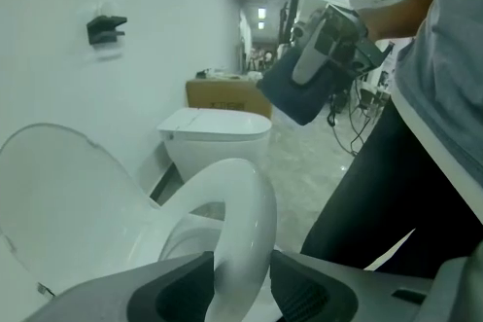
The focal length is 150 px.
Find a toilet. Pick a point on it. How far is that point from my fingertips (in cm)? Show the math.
Where the fingertips would meet: at (249, 247), depth ~ 11.0 cm
Toilet: at (198, 137), depth ~ 78.4 cm
Forward = object depth - fingertip depth = 78.4 - 11.0 = 67.4 cm
Right of the fingertips ~ -23.5 cm
Down from the fingertips ~ -29.1 cm
Total distance = sqrt(forward**2 + right**2 + down**2) = sqrt(67.4**2 + (-23.5)**2 + (-29.1)**2) = 77.1 cm
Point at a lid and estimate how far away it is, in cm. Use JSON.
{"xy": [237, 125], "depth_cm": 82.9}
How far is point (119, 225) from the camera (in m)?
0.334
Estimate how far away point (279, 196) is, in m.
1.075
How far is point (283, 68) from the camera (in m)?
0.144
